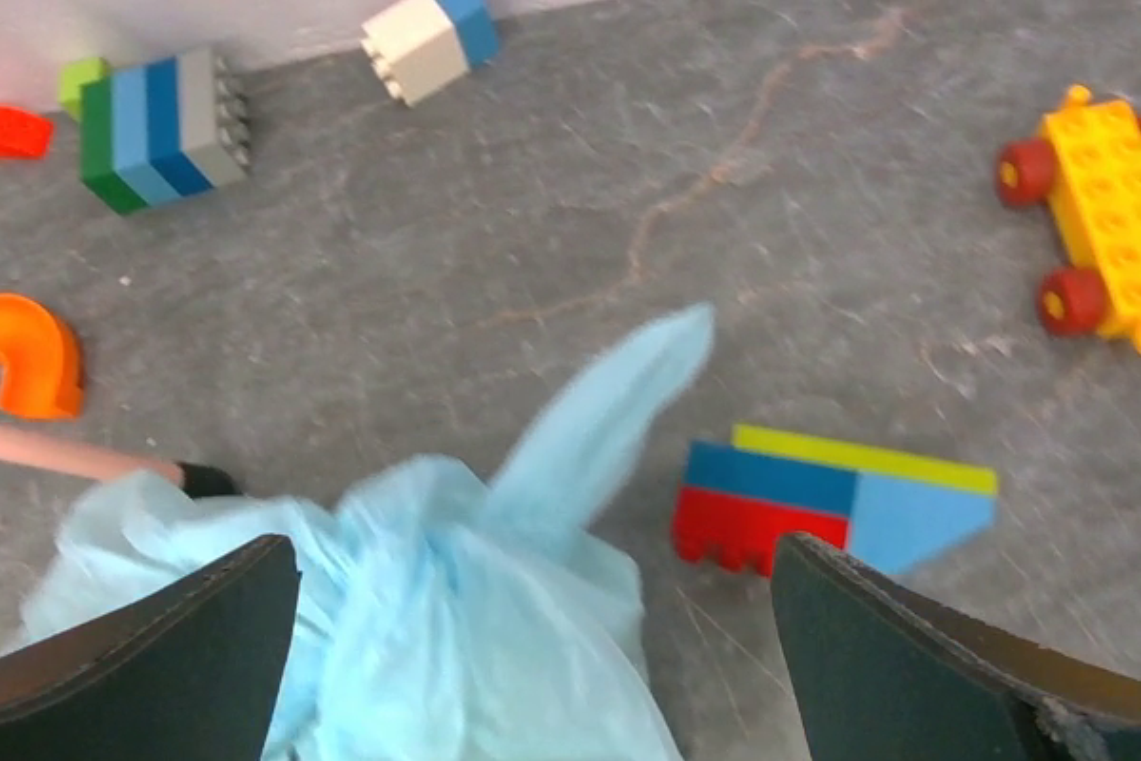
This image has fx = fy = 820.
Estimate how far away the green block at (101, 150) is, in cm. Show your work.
Real size ≈ 7.0 cm
Edges: (83, 86), (120, 214)
Apparent size = √((120 − 83)² + (214 − 86)²) = 133 px
Distance from the camera = focal length × real size / apparent size = 820 × 7.0 / 133 = 43.2 cm
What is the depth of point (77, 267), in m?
0.44
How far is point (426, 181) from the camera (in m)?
0.42
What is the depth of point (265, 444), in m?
0.39
